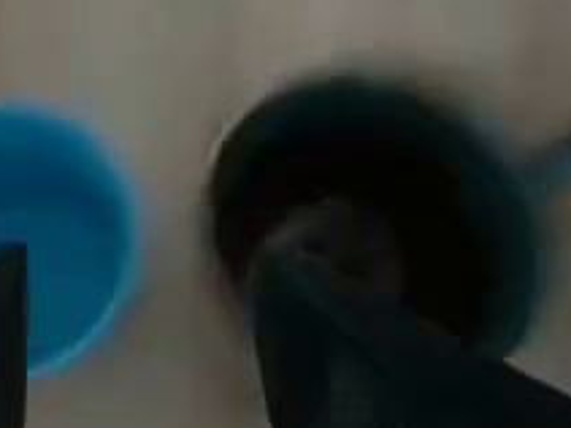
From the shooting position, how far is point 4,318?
0.271 feet

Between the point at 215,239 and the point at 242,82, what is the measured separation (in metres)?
0.134

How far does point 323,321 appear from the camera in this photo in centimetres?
8.8

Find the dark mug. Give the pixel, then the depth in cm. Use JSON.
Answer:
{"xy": [380, 196], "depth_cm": 34.0}

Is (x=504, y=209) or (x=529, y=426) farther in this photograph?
(x=504, y=209)

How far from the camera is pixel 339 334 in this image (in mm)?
85

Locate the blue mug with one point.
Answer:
(4, 228)

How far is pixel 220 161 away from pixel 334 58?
143mm

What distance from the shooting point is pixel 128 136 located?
37.0 centimetres

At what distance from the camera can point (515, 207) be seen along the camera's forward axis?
277 millimetres

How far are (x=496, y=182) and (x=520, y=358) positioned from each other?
109 millimetres

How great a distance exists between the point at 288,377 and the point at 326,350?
0.039ft

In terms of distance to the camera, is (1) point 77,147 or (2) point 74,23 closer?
(1) point 77,147

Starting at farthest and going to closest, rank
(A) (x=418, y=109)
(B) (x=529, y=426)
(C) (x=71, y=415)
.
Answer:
(C) (x=71, y=415) > (A) (x=418, y=109) > (B) (x=529, y=426)

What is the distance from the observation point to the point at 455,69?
392mm

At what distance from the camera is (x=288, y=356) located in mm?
98

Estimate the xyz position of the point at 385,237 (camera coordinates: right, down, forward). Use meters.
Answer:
(0.035, 0.008, 0.347)

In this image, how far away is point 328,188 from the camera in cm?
34.1

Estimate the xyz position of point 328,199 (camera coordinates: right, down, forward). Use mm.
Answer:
(15, -6, 347)
